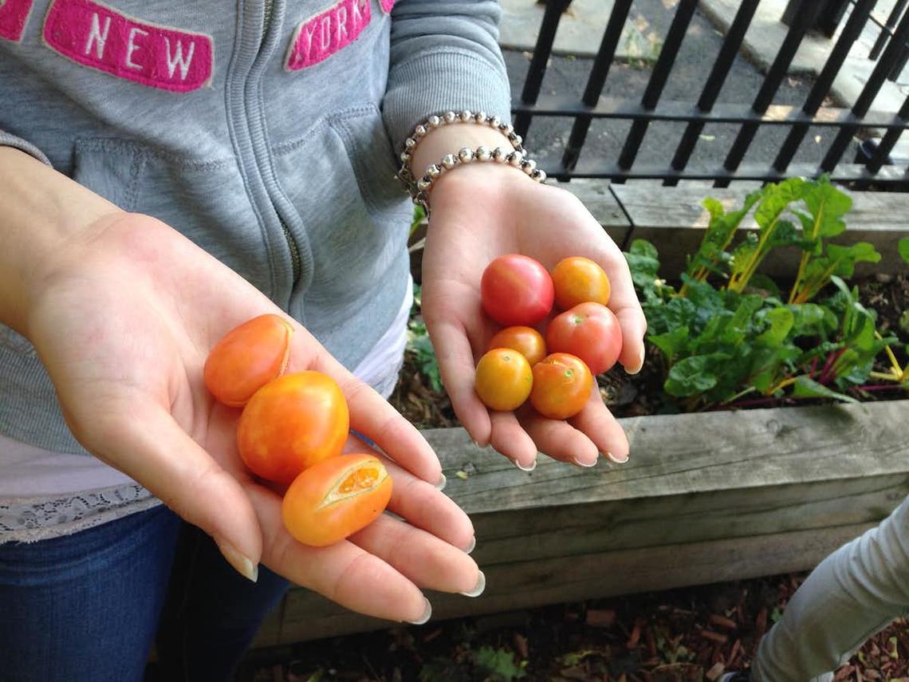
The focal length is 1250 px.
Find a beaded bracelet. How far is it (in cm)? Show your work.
Position in the image: (463, 154)
Opposite edges: (402, 164), (521, 141)
Span in the image = √((521 − 402)² + (164 − 141)²) = 121 px
True span ≈ 6.1 cm
Distance from the camera = focal length × true span / span in the image = 1250 × 6.1 / 121 = 63.0 cm
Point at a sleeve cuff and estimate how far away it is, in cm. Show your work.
Position in the image: (443, 90)
Opposite edges: (383, 104), (505, 77)
Span in the image = √((505 − 383)² + (104 − 77)²) = 125 px
True span ≈ 6.3 cm
Distance from the camera = focal length × true span / span in the image = 1250 × 6.3 / 125 = 63.0 cm
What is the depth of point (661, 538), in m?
0.858
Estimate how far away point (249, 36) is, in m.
0.531
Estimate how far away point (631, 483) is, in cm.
80.1
